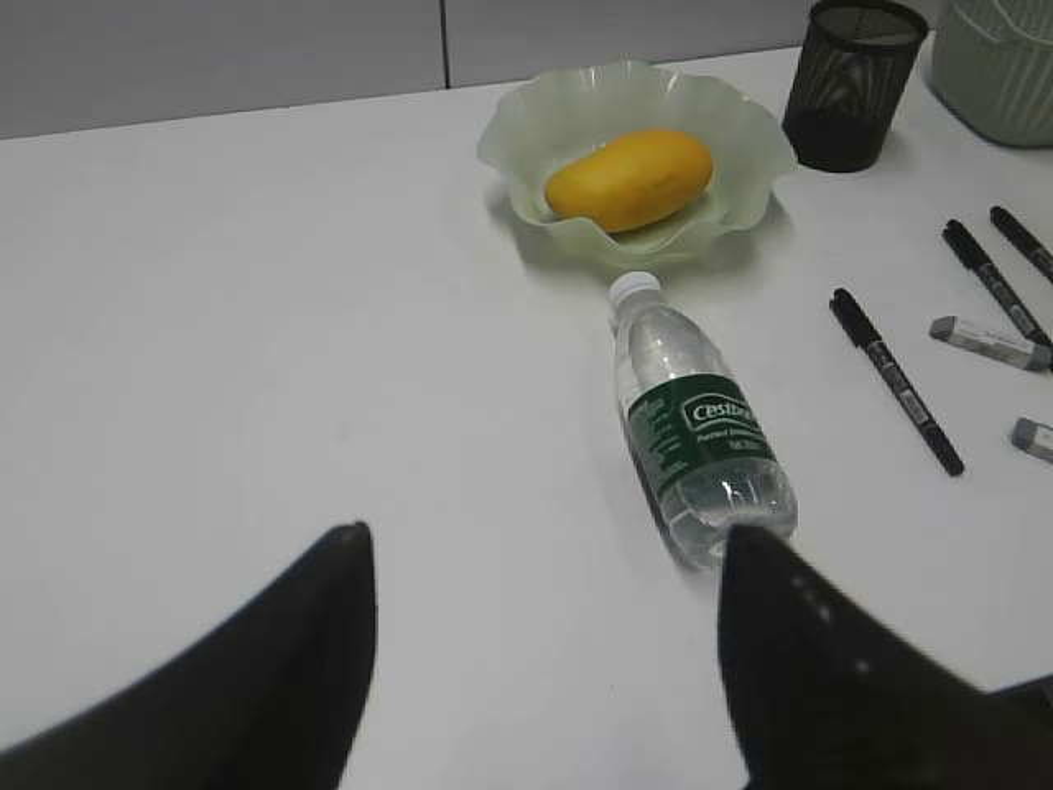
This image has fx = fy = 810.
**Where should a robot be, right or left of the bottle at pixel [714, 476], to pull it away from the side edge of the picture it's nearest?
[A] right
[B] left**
[B] left

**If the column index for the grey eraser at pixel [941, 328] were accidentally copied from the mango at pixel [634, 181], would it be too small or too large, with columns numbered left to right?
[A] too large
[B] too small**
[B] too small

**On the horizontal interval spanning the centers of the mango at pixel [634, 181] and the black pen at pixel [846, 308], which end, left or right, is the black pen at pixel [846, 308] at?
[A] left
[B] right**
[B] right

